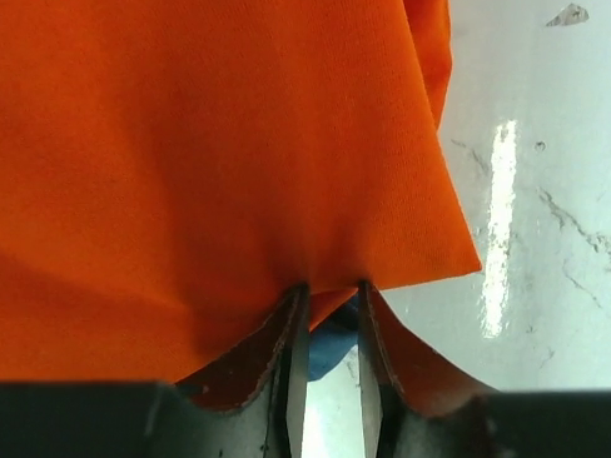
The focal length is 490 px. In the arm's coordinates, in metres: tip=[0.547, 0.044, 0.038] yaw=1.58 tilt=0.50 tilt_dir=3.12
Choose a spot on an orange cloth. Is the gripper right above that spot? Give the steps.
Orange cloth: at (184, 122)
Going straight down, the gripper lands at: (332, 292)
Offset right in the image: about -0.040 m
Offset up in the image: about 0.051 m
Image right, in the arm's axes = (cos(yaw), sin(yaw)) = (cos(1.58), sin(1.58)) = (-0.009, 1.000)
Image up, in the arm's axes = (-sin(yaw), cos(yaw)) = (-1.000, -0.009)
Move = offset right * image right + offset up * image up = -0.040 * (-0.009, 1.000) + 0.051 * (-1.000, -0.009) = (-0.051, -0.040) m
Goal = tip + move = (0.547, 0.044) + (-0.051, -0.040) = (0.496, 0.004) m
Distance to move = sqrt((-0.051)^2 + (-0.040)^2) = 0.065 m
Lined up (within 0.02 m)? 0.065 >= 0.02, so no
